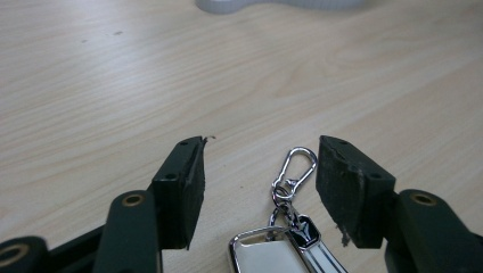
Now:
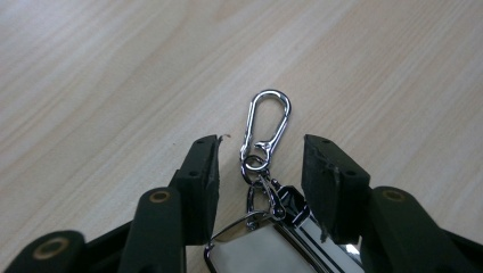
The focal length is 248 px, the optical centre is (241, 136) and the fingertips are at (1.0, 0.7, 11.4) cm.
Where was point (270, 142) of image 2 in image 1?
[297, 182]
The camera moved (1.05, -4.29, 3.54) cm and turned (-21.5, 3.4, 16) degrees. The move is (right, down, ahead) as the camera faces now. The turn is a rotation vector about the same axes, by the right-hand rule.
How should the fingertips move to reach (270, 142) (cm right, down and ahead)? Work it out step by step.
In image 1: (297, 182)
Lens distortion: small
Corrected for the turn = (297, 182) rotated by (21.5, -3.4, -16) degrees = (280, 74)
Disparity in y = 74 - 142 = -68 px
Pixels from centre = 74 - 136 = -62 px
Depth = (focal length * move down - pixels from centre * move ahead) / disparity = (248 * (-4.29) - (-62) * 3.54) / (-68) = (-1063.92 - (-219.48)) / (-68) = -844.44 / (-68) = 12.4 cm
Right of the camera = (x - centre x) * depth / focal length = (270 - 241) * 12.4 / 248 = 1.5 cm
Down from the camera = (y - centre y) * depth / focal length = (142 - 136) * 12.4 / 248 = 0.3 cm
From the fingertips = (right, down, depth) - fingertips = (1.5, 0.3, 12.4) - (1.0, 0.7, 11.4) = (0.5, -0.4, 1.0) cm
If I closed now, would that point be between the fingertips? maybe
